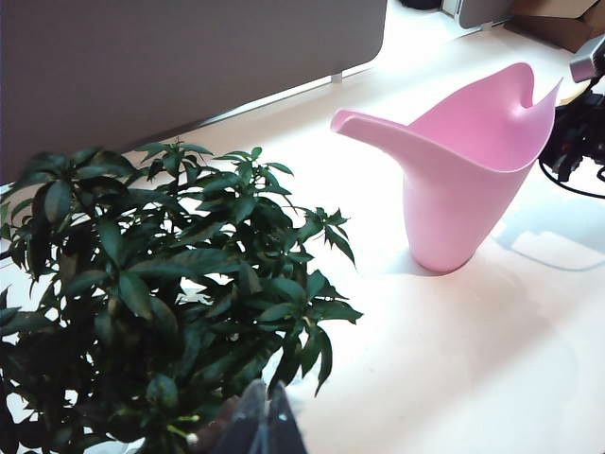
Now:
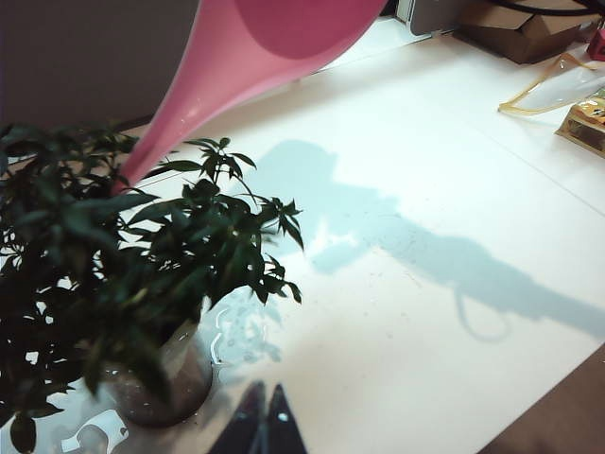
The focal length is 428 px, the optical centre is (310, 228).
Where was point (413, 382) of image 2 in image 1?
[480, 413]
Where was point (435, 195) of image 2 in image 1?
hidden
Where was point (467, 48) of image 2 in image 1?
[521, 40]
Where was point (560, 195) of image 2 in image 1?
out of view
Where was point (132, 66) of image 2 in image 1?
[174, 74]
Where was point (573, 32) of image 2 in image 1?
out of view
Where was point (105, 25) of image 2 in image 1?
[147, 32]
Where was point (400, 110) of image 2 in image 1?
hidden
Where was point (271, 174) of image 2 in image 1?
[316, 181]
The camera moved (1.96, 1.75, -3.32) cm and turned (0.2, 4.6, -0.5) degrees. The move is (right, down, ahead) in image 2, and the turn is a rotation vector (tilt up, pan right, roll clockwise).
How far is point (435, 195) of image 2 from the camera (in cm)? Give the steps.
In image 1: hidden, so can't triangulate
Estimated depth ≈ 68.7 cm
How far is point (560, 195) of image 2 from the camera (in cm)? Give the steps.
In image 1: out of view, so can't triangulate
Estimated depth ≈ 69.5 cm
